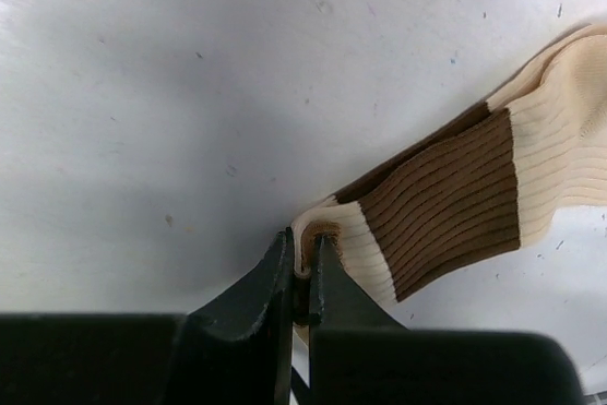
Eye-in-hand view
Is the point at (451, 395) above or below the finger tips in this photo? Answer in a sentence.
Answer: In the photo, the point at (451, 395) is below the finger tips.
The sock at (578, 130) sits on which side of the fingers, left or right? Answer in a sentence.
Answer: For alignment with the sock at (578, 130), the direction of travel is right.
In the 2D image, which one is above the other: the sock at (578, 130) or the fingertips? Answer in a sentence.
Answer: In the 2D image, the sock at (578, 130) is above the fingertips.
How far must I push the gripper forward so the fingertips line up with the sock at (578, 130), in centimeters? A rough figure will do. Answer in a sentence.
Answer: Projected onto the approach axis, the distance from the fingertips to the sock at (578, 130) comes to 5 centimeters.
